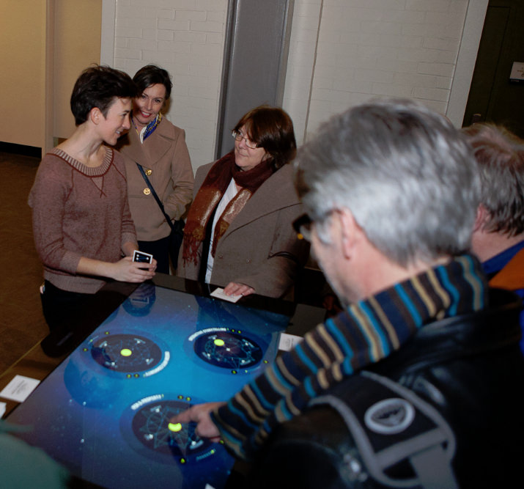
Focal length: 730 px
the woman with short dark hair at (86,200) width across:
0.34 m
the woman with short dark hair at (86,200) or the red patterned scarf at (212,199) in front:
the woman with short dark hair
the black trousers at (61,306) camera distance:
2.55 m
